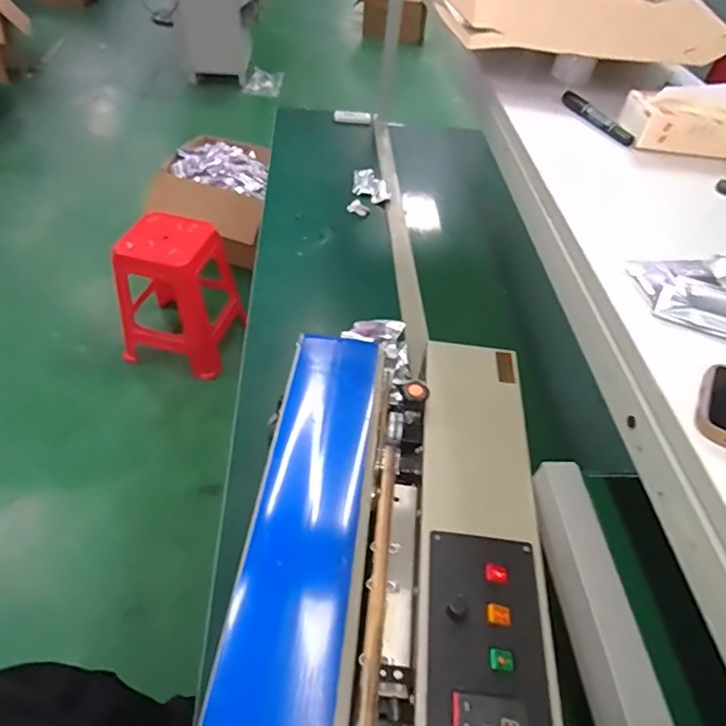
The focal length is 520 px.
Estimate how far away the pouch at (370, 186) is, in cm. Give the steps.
Edges: (352, 193), (389, 193)
Actual size across the view ≈ 11.2 cm
Apparent size = 389 - 352 = 37 px
Depth = focal length · actual size / apparent size = 520 · 11.2 / 37 = 157.4 cm
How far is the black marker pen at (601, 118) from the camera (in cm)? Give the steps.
Edges: (563, 93), (632, 144)
Actual size across the view ≈ 11.9 cm
Apparent size = √((632 - 563)² + (144 - 93)²) = 86 px
Depth = focal length · actual size / apparent size = 520 · 11.9 / 86 = 72.0 cm
